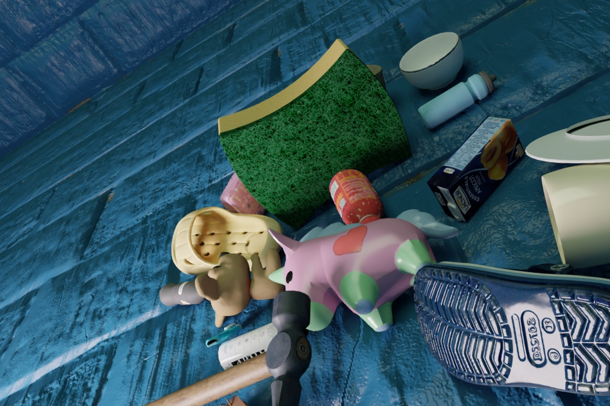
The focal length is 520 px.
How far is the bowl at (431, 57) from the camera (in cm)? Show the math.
Endpoints: (399, 62), (463, 62)
Physical size ≈ 11.3 cm
Apparent size = 463 − 399 = 64 px
Depth = focal length × physical size ÷ apparent size = 520 × 11.3 ÷ 64 = 91.8 cm
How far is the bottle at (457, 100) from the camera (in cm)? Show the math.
Endpoints: (422, 119), (495, 76)
Physical size ≈ 13.3 cm
Apparent size = √((495 − 422)² + (119 − 76)²) = 85 px
Depth = focal length × physical size ÷ apparent size = 520 × 13.3 ÷ 85 = 81.4 cm
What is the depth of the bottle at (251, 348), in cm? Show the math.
Endpoints: (218, 358), (277, 333)
Physical size ≈ 7.9 cm
Apparent size = √((277 − 218)² + (358 − 333)²) = 64 px
Depth = focal length × physical size ÷ apparent size = 520 × 7.9 ÷ 64 = 64.2 cm
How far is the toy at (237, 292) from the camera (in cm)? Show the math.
Endpoints: (199, 295), (278, 252)
Physical size ≈ 12.5 cm
Apparent size = √((278 − 199)² + (295 − 252)²) = 90 px
Depth = focal length × physical size ÷ apparent size = 520 × 12.5 ÷ 90 = 72.2 cm
